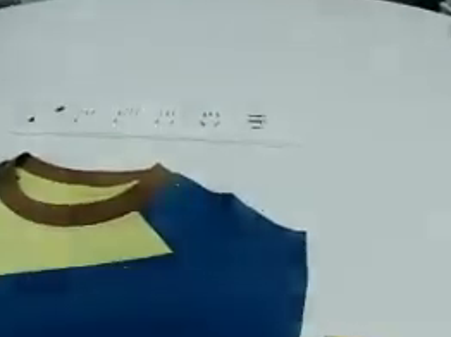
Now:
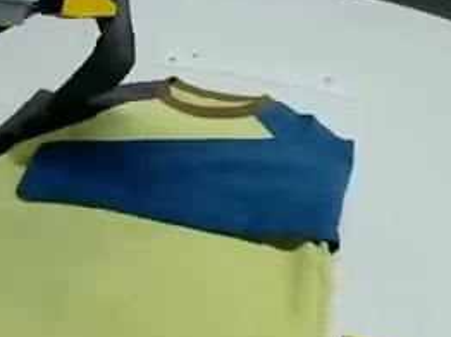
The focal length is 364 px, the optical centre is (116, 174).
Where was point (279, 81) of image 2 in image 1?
[183, 134]
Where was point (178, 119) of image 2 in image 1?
[26, 234]
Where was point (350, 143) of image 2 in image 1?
[300, 236]
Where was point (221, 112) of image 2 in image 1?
[89, 212]
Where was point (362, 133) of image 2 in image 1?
[317, 207]
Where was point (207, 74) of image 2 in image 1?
[78, 140]
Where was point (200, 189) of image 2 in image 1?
out of view
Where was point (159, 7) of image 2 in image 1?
[35, 42]
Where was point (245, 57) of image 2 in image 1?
[134, 100]
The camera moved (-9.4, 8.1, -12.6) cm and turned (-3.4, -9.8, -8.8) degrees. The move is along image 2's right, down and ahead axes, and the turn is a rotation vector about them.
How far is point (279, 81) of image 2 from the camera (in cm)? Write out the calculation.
Match in image 1: (183, 134)
Lens distortion: too large to triangulate
Estimated depth ≈ 43.2 cm
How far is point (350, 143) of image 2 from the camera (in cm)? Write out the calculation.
Match in image 1: (300, 236)
Lens distortion: too large to triangulate
Estimated depth ≈ 31.6 cm
